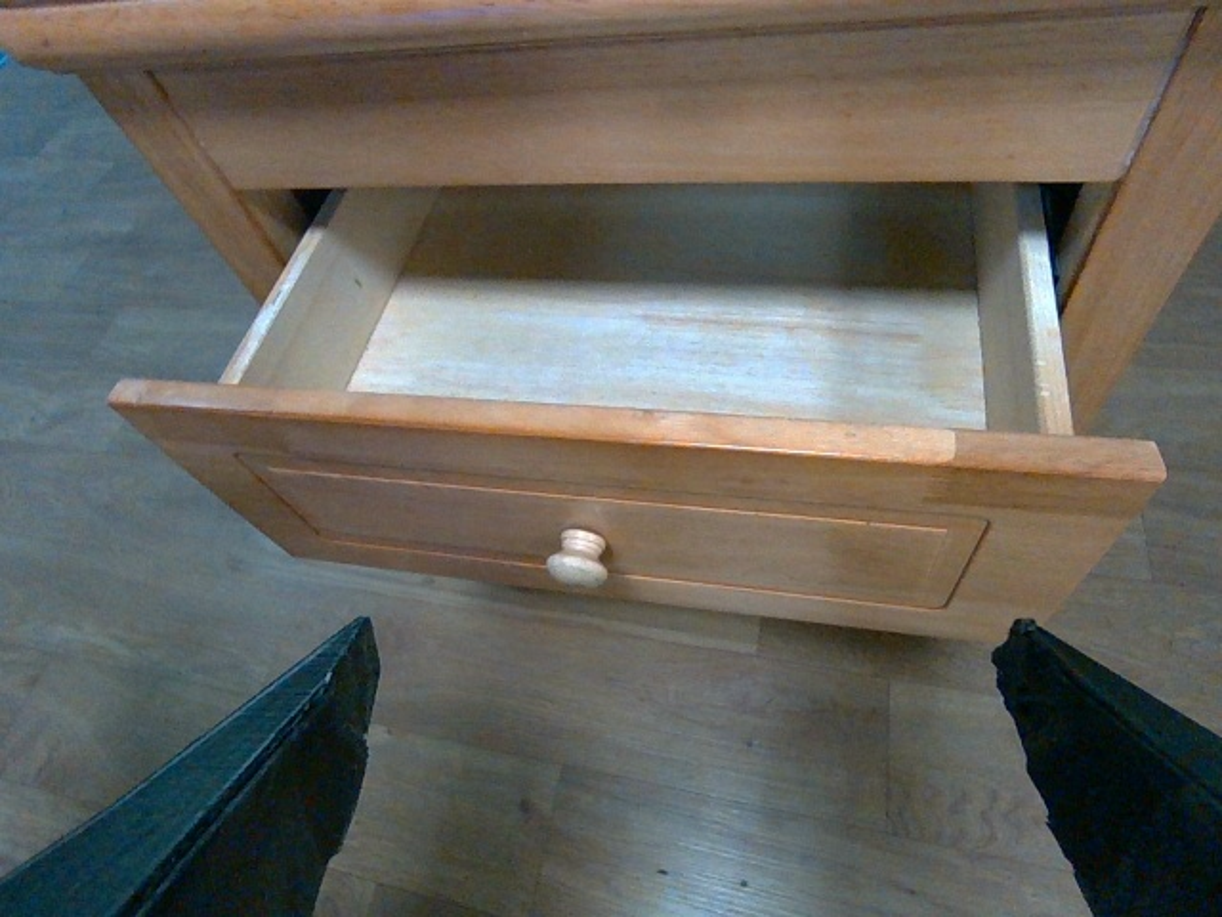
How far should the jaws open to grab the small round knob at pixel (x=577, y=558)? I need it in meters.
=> 0.021 m
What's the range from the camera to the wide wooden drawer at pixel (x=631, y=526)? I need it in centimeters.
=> 29.4 cm
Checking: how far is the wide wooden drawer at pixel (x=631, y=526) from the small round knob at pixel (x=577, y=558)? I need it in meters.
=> 0.025 m
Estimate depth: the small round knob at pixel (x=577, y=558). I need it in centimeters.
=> 29.7 cm
